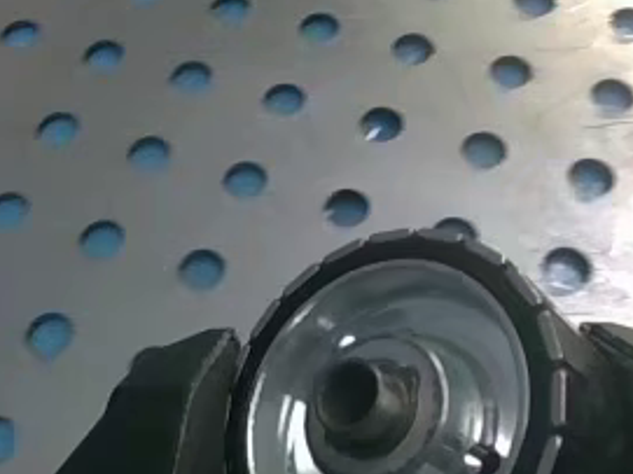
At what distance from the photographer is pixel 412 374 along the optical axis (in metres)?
0.098

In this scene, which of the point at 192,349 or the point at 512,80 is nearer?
the point at 192,349

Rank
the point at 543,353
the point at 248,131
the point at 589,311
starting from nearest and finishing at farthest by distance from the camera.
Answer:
the point at 543,353 < the point at 589,311 < the point at 248,131

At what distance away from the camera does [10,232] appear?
0.437 ft

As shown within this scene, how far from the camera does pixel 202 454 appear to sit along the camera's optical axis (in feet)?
0.294

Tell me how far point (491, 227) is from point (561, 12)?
43 millimetres

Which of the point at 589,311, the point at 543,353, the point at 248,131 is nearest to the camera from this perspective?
the point at 543,353

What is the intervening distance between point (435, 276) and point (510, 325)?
1.2cm

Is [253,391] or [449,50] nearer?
[253,391]

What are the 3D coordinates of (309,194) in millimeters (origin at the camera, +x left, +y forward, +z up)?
(1, 132, 6)

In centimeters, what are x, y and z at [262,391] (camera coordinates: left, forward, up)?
(0.6, 10.9, -1.8)

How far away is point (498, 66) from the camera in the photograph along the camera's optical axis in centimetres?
14.3

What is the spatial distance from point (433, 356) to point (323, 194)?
0.039m

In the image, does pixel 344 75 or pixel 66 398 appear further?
pixel 344 75

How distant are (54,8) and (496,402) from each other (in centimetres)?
10.4

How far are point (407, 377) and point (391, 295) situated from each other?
14 mm

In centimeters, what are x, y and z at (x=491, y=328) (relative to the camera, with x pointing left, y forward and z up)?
(-1.9, 10.1, -1.0)

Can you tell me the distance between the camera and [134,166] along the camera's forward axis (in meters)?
0.138

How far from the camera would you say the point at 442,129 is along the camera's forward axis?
0.450 feet

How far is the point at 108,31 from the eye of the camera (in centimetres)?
15.3

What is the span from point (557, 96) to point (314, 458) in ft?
0.230

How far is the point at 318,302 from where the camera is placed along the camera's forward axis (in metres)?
0.113

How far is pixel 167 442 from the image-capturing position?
81mm
